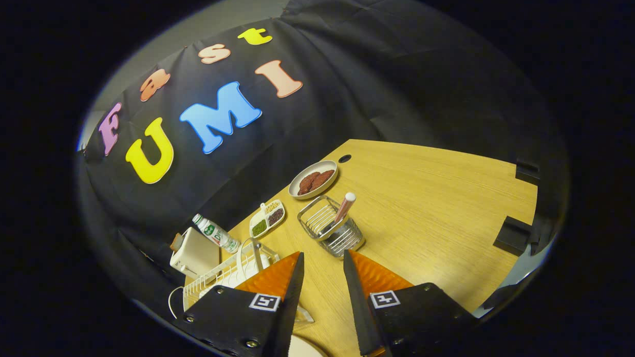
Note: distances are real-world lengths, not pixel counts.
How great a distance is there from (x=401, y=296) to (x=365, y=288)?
0.081ft

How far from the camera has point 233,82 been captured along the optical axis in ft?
2.184

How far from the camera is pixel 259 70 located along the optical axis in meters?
0.707

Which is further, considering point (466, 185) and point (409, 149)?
point (409, 149)

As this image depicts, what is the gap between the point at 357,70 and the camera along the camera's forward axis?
728 mm

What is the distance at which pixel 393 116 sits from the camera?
31.78 inches

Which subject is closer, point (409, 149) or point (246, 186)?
point (409, 149)

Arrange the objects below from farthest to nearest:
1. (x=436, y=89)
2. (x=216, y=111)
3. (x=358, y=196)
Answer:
(x=216, y=111)
(x=436, y=89)
(x=358, y=196)

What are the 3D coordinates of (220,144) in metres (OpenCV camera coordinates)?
(-0.463, -0.193, 0.693)

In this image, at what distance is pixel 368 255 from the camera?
0.242m

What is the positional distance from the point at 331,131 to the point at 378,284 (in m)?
0.924

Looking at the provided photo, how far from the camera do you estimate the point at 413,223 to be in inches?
9.60

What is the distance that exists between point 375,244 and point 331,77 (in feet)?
3.349

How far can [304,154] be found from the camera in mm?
877

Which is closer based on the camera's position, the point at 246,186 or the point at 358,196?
the point at 358,196

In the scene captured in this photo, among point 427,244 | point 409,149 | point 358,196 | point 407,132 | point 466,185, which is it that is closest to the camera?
point 427,244

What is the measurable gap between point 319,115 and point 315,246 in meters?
0.796

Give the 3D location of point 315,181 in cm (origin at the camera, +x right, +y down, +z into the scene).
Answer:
(-0.8, 1.1, 54.2)

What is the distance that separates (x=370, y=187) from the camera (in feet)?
1.285

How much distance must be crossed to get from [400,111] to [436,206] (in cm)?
73.1

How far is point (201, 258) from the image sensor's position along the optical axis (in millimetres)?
368

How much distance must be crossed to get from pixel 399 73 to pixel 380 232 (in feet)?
2.712

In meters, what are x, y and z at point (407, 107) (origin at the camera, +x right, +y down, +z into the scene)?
(0.457, -0.429, 0.710)
